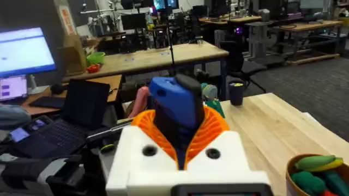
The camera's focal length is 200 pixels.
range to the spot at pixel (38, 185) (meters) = 0.34
